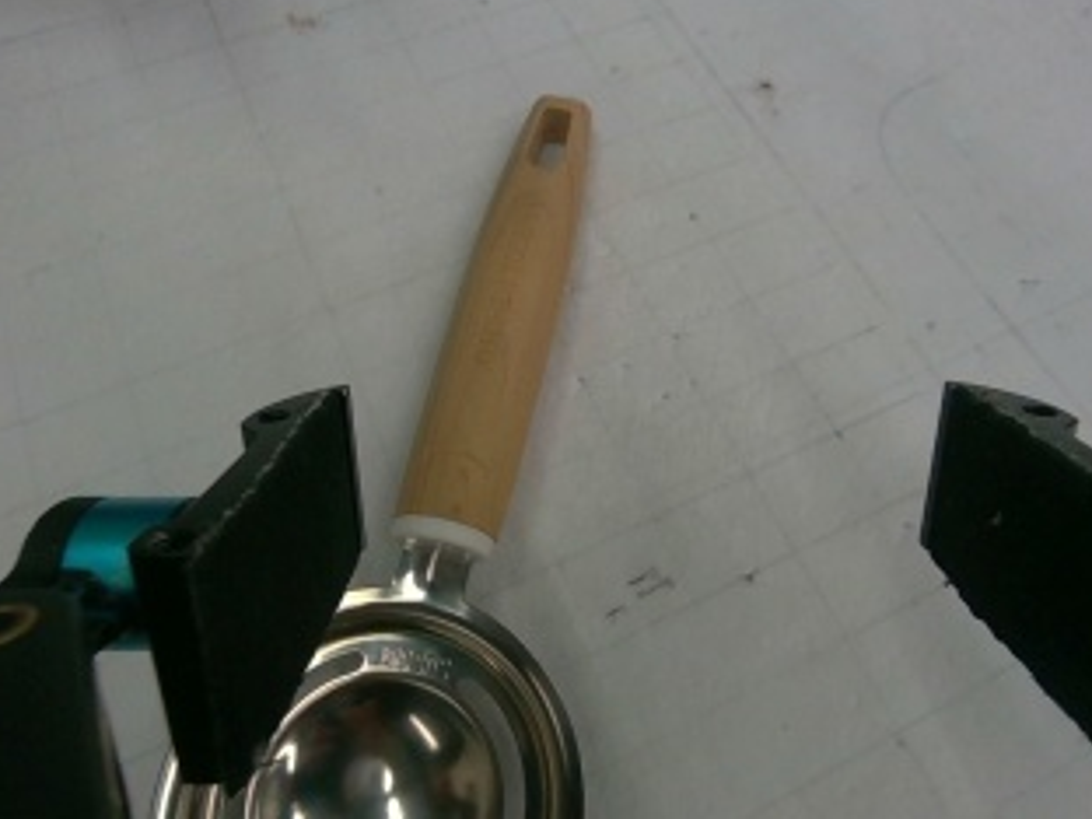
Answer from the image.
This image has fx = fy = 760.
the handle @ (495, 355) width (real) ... 2.2 cm
